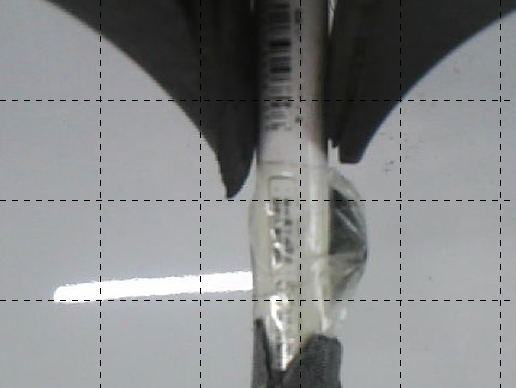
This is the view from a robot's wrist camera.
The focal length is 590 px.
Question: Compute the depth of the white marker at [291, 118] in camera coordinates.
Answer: ~10.4 cm.

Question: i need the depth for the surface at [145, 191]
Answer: ~30.7 cm.

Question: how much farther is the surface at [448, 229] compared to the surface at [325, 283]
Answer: ~19.5 cm.

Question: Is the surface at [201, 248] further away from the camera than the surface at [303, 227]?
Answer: Yep.

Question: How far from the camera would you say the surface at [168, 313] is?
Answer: ~30.5 cm.

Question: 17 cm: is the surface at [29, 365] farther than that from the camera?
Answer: Yep.

